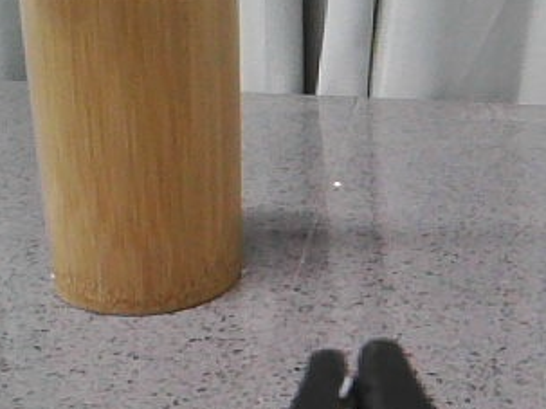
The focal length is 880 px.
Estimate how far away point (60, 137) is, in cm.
33.2
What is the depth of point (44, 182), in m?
0.350
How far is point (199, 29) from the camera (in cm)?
32.7
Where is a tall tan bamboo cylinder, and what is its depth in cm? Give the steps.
Pixel: (132, 45)
Edge pixels: (36, 143), (241, 137)
Size in the image = √((241 - 36)² + (143 - 137)²) = 205 px
Actual size ≈ 7.9 cm
Distance = focal length × actual size / size in the image = 880 × 7.9 / 205 = 33.9 cm
